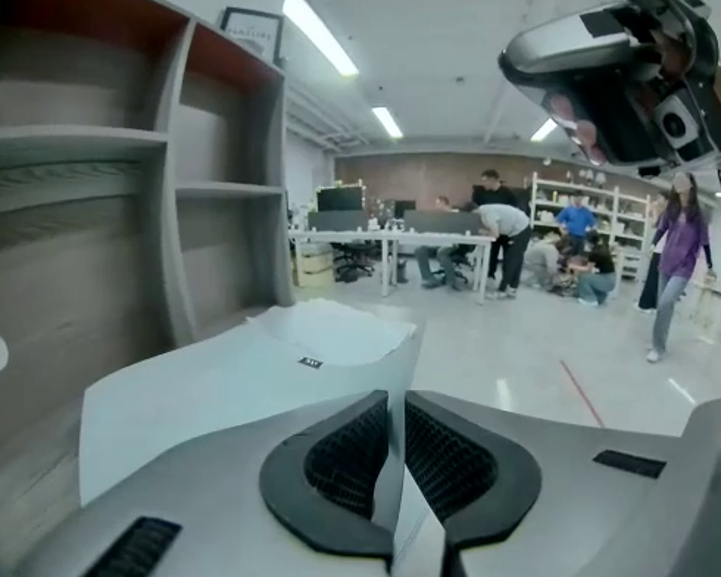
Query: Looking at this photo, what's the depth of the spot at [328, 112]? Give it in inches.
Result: about 128.5 in
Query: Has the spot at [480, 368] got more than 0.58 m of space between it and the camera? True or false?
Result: true
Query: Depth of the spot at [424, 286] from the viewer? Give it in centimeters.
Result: about 314.3 cm
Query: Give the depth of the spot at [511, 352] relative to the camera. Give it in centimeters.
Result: about 150.6 cm
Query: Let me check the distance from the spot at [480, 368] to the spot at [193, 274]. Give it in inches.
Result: about 64.8 in
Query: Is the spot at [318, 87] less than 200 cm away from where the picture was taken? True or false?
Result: false
